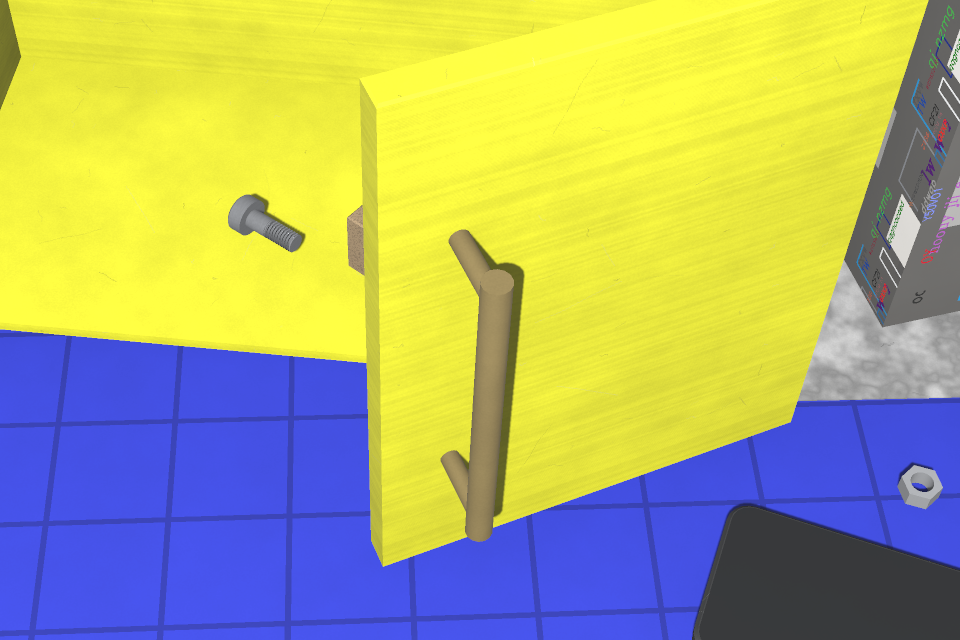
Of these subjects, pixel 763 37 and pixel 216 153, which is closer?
pixel 763 37

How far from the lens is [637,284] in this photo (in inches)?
23.85

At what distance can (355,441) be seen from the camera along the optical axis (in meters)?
0.731

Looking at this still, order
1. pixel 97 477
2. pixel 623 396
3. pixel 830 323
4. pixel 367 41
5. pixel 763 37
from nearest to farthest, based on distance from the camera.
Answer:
pixel 763 37
pixel 623 396
pixel 97 477
pixel 830 323
pixel 367 41

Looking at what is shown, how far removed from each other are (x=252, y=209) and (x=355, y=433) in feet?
0.430

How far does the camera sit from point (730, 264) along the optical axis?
622 millimetres

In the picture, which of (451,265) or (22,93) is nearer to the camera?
(451,265)

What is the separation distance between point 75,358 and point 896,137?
0.392 meters

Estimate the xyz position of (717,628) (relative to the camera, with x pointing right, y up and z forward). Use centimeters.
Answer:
(9.9, -12.8, 66.9)

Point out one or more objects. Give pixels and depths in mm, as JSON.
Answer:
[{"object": "bolt", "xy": [257, 221], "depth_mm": 786}]

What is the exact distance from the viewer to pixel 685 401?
68.8cm

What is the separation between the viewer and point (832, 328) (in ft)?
2.568

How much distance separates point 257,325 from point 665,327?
219 mm

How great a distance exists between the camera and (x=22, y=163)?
82.3 cm

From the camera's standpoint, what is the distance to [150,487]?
0.711 metres

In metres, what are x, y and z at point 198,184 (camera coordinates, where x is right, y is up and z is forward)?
(-0.143, 0.069, 0.819)

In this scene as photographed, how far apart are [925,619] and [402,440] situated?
237mm

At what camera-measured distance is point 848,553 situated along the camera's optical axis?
69.5 centimetres
